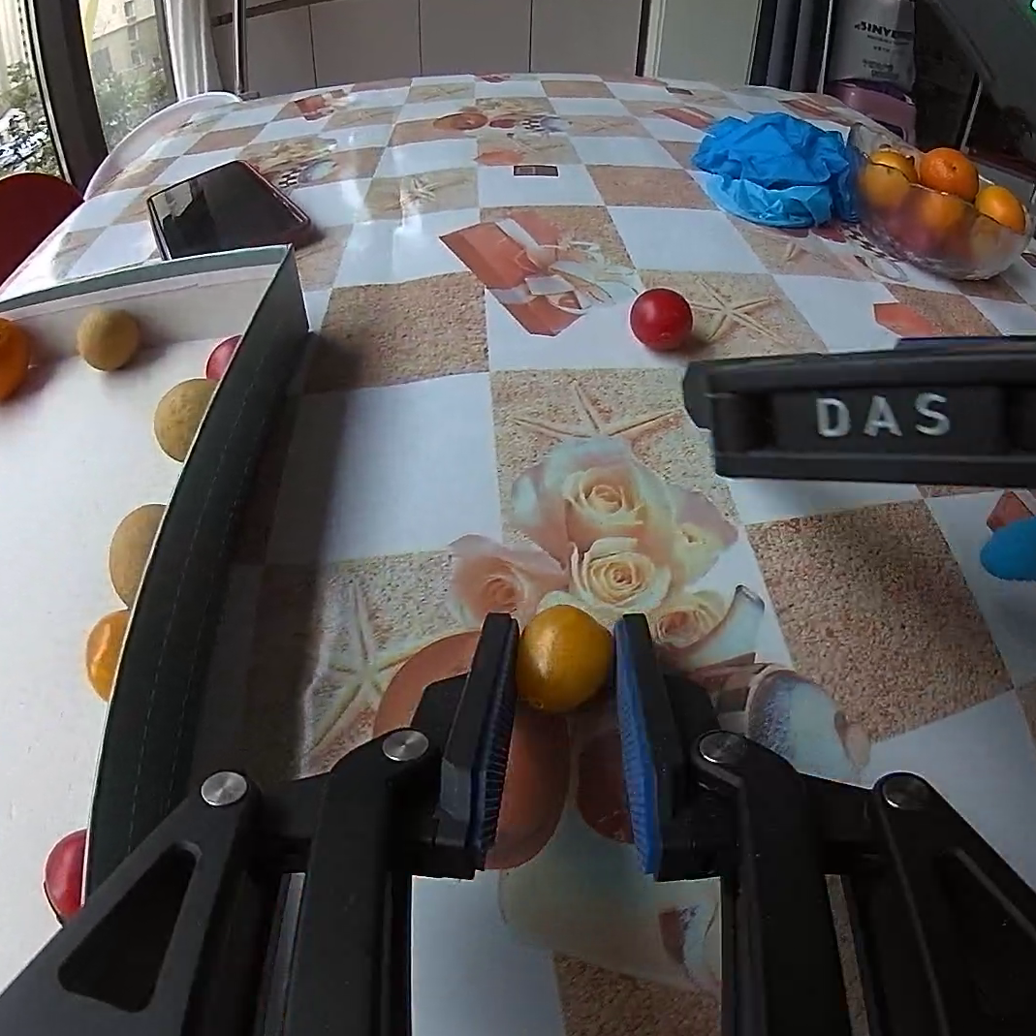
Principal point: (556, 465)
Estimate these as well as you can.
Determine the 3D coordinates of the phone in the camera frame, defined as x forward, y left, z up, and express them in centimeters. [26.3, 18.5, 14.7]
